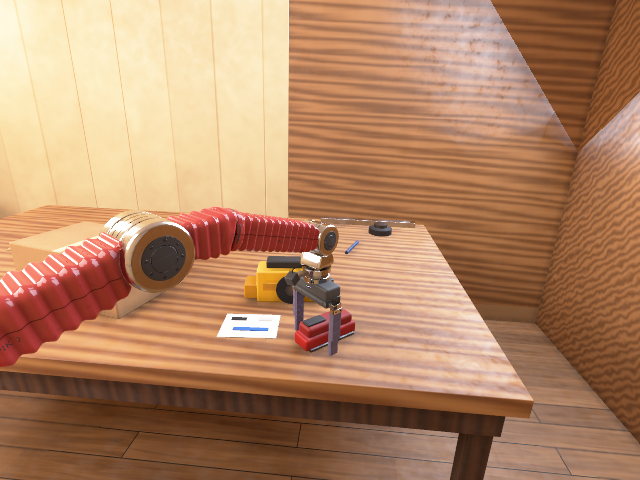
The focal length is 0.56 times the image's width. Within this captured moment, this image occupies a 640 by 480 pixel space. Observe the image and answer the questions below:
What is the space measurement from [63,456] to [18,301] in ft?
4.897

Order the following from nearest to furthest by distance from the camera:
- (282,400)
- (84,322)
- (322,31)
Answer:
1. (282,400)
2. (84,322)
3. (322,31)

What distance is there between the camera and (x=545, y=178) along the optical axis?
222.2 centimetres

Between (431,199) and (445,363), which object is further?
(431,199)

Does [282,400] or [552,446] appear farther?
[552,446]

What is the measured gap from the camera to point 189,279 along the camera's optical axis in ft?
4.320

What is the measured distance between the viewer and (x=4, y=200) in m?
2.601

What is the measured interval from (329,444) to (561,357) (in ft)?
5.047

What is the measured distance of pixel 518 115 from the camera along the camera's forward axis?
2.124m

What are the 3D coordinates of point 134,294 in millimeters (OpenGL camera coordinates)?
(-556, -163, -1095)

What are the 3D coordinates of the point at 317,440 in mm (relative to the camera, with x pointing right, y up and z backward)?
(-11, -862, -1571)

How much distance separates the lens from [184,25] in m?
2.131

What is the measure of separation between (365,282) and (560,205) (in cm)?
166.0

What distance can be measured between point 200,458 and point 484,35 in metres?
2.498

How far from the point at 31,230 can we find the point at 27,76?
3.937 ft

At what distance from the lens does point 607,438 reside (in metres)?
1.626

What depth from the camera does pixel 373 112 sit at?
7.186ft

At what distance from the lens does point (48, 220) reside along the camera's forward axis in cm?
194.7

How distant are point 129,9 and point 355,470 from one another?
2.668 meters

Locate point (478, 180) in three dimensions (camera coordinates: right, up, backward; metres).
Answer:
(0.981, 0.368, -2.262)

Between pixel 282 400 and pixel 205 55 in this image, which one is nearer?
pixel 282 400

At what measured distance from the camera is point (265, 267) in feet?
3.819

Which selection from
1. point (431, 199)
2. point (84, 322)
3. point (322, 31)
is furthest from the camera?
point (431, 199)
